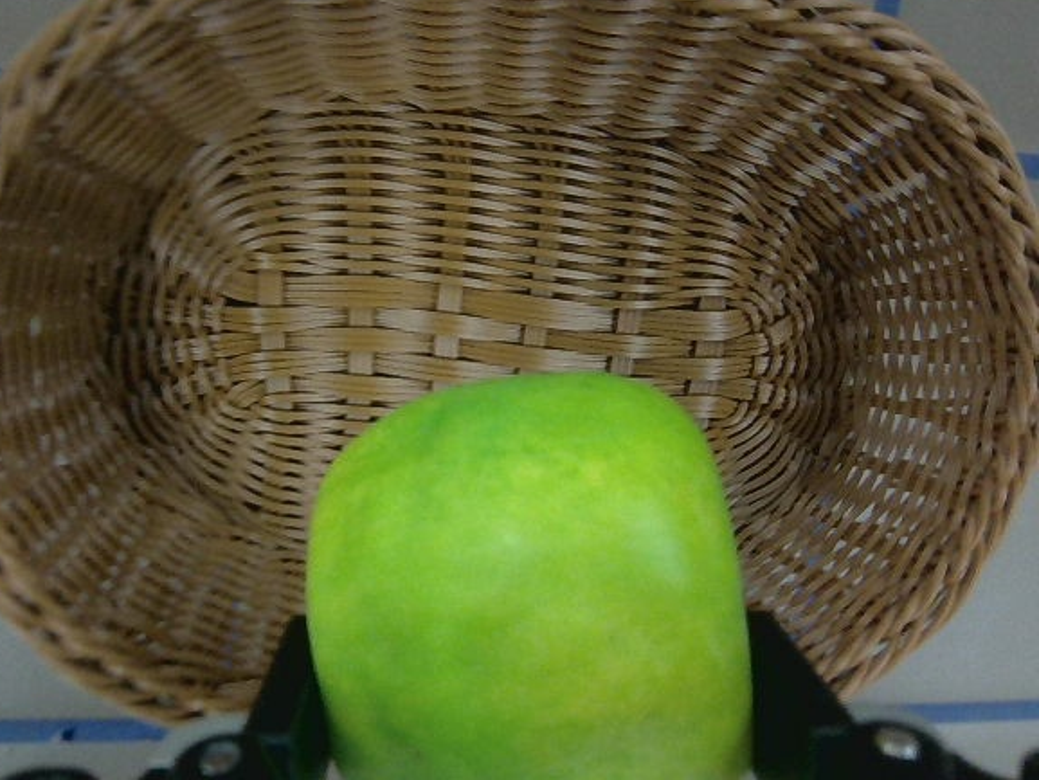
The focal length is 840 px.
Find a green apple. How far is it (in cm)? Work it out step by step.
Pixel: (524, 589)
Edge pixels: (308, 576), (739, 576)
Span in pixels = 739 - 308 = 431 px
Actual span ≈ 8.0 cm
Depth = focal length * actual span / span in pixels = 840 * 8.0 / 431 = 15.6 cm
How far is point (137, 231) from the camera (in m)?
0.284
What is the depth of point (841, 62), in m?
0.258
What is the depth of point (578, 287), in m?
0.308
